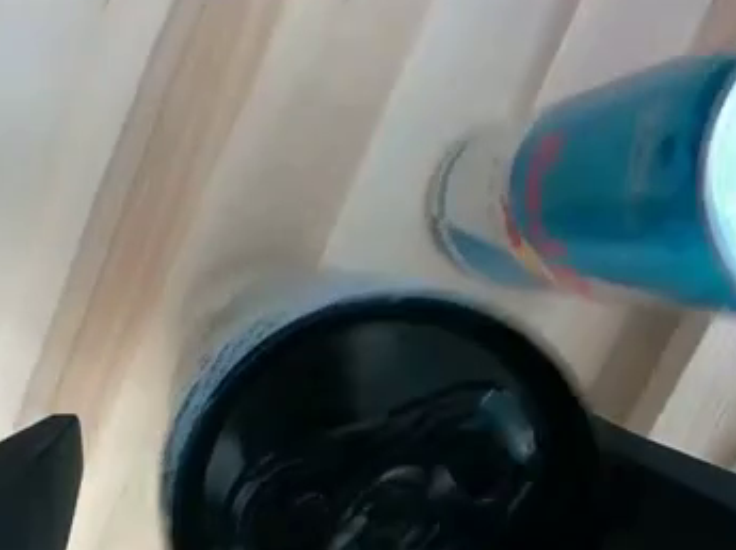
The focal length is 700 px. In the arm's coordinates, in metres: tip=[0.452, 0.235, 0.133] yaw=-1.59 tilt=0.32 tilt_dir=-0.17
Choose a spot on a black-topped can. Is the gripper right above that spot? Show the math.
Black-topped can: at (380, 495)
Spot straight below the gripper: (332, 456)
Gap right in the image ≈ 0.003 m
Gap up in the image ≈ 0.000 m
Image right, in the arm's axes = (cos(yaw), sin(yaw)) = (cos(-1.59), sin(-1.59)) = (-0.019, -1.000)
Image up, in the arm's axes = (-sin(yaw), cos(yaw)) = (1.000, -0.019)
Move = gap right × image right + gap up × image up = 0.003 × (-0.019, -1.000) + 0.000 × (1.000, -0.019) = (0.000, -0.003) m
Target = tip + move = (0.452, 0.235) + (0.000, -0.003) = (0.452, 0.232) m
Distance to move = √(0.000² + (-0.003)²) = 0.003 m
Lined up (within 0.02 m)? 0.003 < 0.02, so yes
